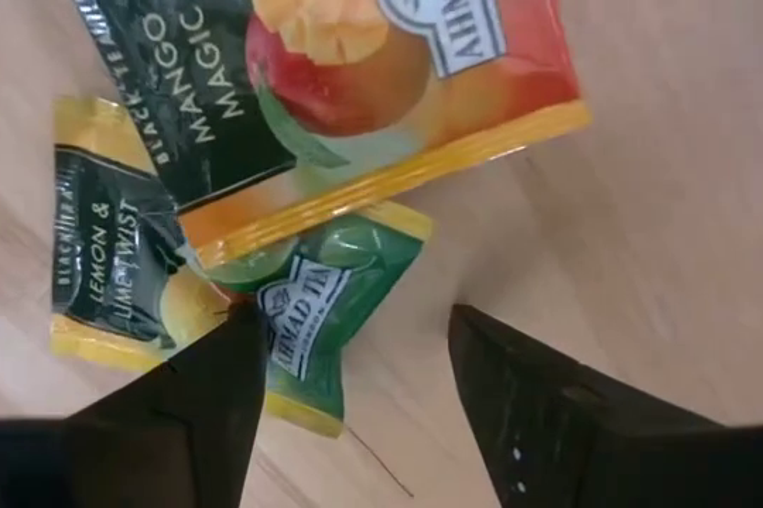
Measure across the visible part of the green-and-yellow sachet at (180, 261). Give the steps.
Actual span ≈ 6.7 cm
Edges: (55, 217), (360, 325)
Span in pixels = √((360 − 55)² + (325 − 217)²) = 324 px
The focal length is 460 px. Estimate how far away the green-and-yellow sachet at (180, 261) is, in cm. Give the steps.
Distance from the camera = focal length × actual span ÷ span in pixels = 460 × 6.7 ÷ 324 = 9.5 cm
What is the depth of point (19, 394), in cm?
12.6
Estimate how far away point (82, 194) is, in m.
0.093
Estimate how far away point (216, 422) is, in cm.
6.6
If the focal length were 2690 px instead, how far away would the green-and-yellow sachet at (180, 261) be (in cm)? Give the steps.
Distance from the camera = focal length × actual span ÷ span in pixels = 2690 × 6.7 ÷ 324 = 55.6 cm
